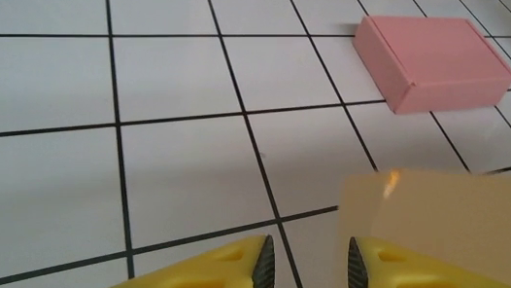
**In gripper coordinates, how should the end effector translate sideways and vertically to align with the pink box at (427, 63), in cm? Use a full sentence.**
Aligning the claw with the pink box at (427, 63) in the gripper's frame takes 12.0cm to the right and 5.5cm down.

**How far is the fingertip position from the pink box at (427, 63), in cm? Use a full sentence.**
From the end effector fingertips to the pink box at (427, 63) it is 33.0cm.

